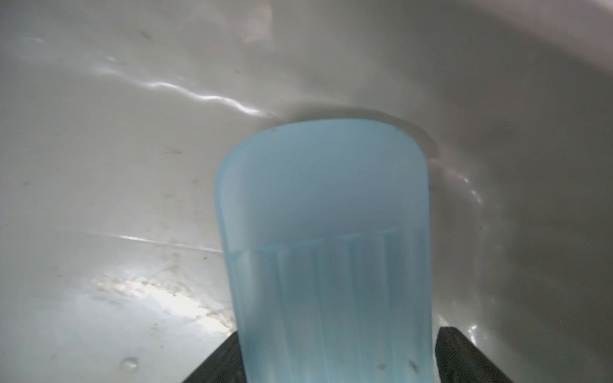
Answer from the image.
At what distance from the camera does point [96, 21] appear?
3.1 inches
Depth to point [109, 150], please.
3.6 inches
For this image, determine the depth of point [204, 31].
3.2 inches
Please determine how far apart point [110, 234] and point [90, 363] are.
2.2 inches
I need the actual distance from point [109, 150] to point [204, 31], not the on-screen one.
2.1 inches
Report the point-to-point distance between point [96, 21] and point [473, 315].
7.8 inches
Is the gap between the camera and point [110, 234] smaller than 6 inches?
yep
